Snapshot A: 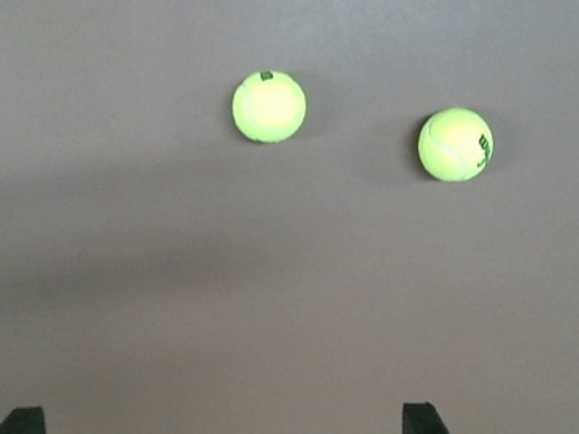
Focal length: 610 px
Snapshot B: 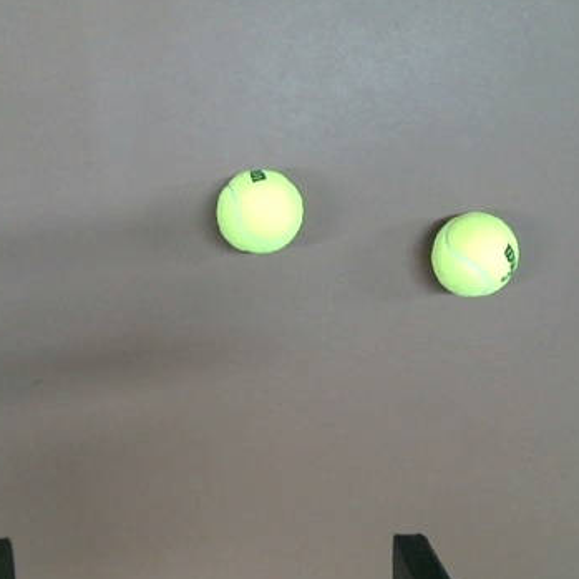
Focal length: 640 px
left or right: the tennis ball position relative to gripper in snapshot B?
Right.
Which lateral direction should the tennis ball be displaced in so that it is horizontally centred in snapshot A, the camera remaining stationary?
Left.
